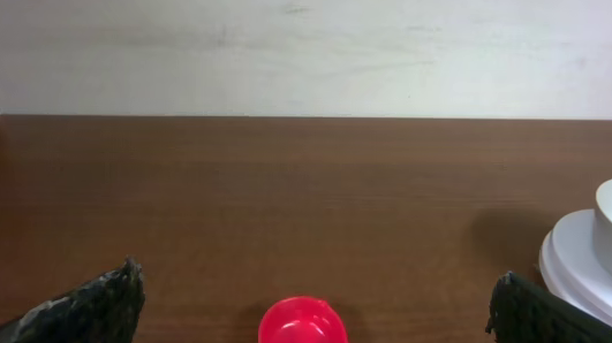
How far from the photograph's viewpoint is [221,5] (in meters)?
0.553

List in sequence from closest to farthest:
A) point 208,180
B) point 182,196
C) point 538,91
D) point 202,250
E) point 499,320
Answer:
point 499,320
point 202,250
point 182,196
point 208,180
point 538,91

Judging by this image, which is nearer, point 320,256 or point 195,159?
point 320,256

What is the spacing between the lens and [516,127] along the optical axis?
59.2cm

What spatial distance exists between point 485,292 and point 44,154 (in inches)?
22.57

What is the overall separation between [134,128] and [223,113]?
0.461 ft

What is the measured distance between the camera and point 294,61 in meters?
0.590

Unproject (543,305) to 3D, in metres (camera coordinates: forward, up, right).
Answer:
(0.077, -0.028, 0.050)

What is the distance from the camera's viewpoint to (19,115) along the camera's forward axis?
652 millimetres

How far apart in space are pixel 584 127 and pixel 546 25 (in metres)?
0.183

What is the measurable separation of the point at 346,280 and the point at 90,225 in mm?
272

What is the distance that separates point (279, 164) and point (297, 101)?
164 millimetres

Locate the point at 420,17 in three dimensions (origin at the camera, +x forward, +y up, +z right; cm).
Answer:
(54.4, 23.1, 17.1)

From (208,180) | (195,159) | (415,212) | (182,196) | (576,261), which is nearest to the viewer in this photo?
(576,261)

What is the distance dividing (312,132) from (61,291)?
37.4 cm

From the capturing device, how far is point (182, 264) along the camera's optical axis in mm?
350

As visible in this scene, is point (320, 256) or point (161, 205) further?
point (161, 205)

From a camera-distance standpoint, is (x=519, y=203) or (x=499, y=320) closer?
(x=499, y=320)

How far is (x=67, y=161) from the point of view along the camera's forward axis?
20.25 inches

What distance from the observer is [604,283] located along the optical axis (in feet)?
0.872

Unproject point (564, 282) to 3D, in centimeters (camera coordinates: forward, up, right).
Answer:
(28.5, -8.7, 20.3)

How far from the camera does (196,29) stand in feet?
1.880

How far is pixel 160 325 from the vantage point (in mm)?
296
